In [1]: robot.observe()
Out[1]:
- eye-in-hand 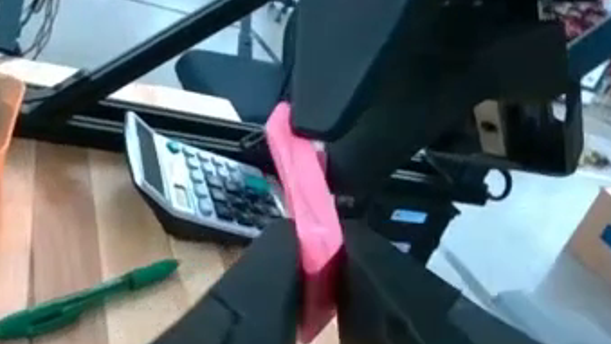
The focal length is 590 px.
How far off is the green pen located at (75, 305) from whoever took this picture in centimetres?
33.4 centimetres.
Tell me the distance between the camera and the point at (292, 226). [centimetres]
10.2 centimetres.
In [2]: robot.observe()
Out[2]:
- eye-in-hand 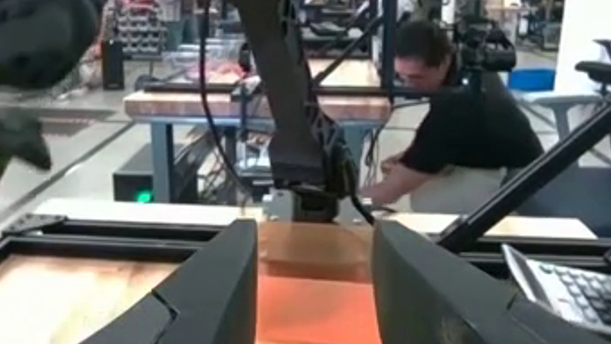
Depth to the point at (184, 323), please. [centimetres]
6.7 centimetres.
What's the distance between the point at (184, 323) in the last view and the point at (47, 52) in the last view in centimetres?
21.7 centimetres.
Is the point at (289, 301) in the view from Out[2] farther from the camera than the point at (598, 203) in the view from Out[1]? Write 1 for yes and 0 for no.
0
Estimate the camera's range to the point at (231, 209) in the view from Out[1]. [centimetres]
46.5 centimetres.
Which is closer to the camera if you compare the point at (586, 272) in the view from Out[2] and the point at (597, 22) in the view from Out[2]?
The point at (586, 272) in the view from Out[2].
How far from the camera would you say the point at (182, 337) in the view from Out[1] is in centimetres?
6.4 centimetres.
